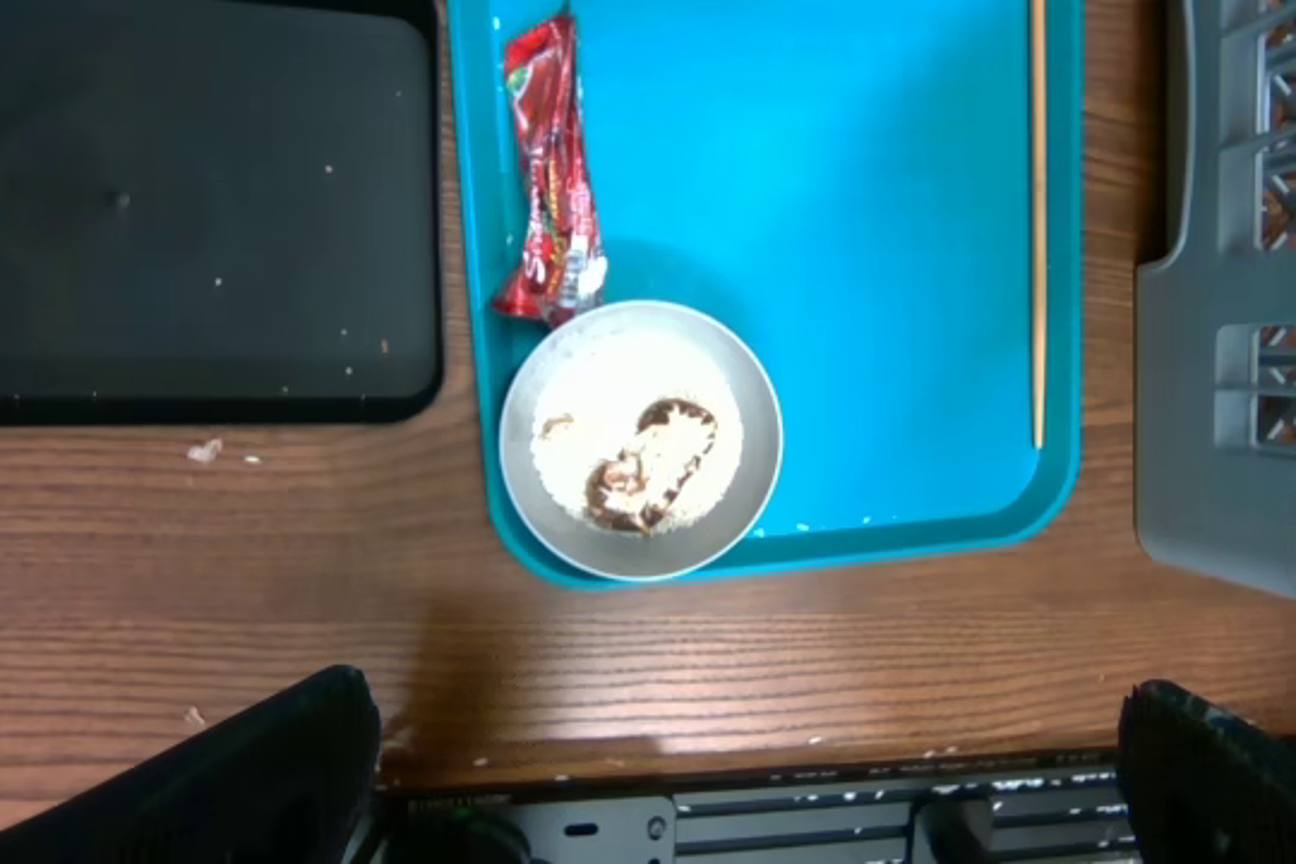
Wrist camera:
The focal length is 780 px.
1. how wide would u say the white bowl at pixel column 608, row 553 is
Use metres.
Maybe 0.123 m.
